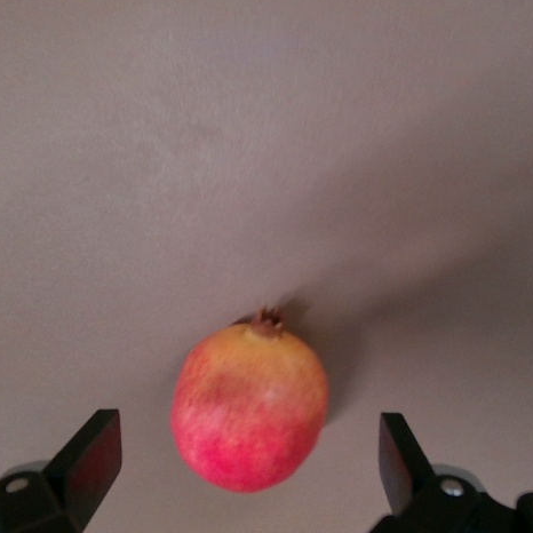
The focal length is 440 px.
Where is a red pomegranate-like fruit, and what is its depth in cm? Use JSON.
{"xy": [251, 398], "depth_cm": 18.9}
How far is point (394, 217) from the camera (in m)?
0.230
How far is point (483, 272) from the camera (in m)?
0.231
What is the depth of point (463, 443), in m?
0.252
